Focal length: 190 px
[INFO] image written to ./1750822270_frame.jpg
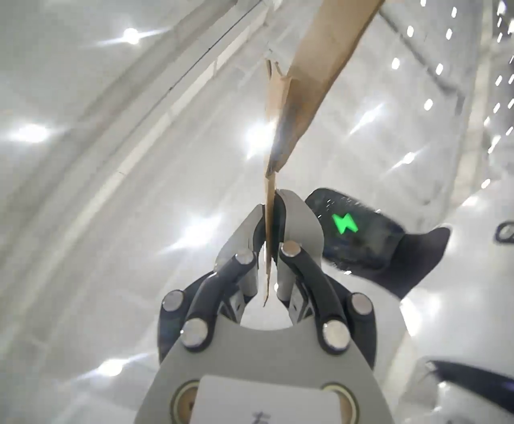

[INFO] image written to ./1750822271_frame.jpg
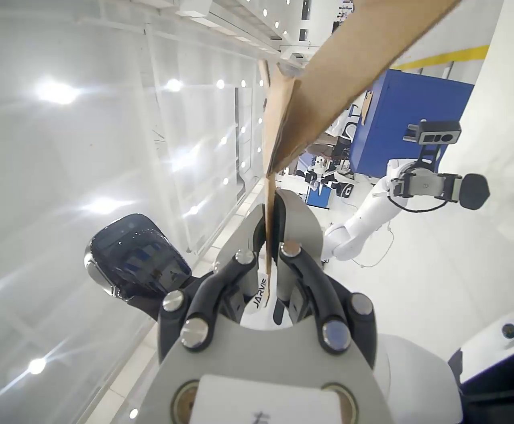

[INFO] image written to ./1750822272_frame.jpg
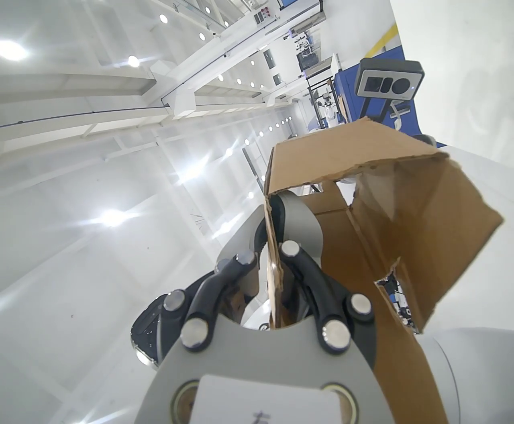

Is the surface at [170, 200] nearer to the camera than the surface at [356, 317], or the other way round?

The surface at [356, 317]

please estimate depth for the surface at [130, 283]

Roughly 330 cm

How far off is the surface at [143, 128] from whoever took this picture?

Roughly 406 cm

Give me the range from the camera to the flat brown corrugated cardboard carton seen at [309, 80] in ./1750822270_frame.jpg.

Roughly 9 cm

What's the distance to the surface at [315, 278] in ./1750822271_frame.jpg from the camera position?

Roughly 8 cm

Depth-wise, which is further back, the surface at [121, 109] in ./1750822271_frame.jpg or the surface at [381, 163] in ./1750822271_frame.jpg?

The surface at [121, 109] in ./1750822271_frame.jpg

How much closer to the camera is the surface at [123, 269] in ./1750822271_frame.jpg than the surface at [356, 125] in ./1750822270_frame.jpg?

333 cm

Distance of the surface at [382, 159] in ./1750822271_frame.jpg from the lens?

Roughly 125 cm

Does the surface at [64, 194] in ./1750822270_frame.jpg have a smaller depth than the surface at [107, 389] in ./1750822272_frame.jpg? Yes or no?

No

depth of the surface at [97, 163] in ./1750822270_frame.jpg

Roughly 320 cm

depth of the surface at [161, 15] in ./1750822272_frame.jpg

Roughly 431 cm

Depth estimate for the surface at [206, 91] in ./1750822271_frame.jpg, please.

Roughly 454 cm

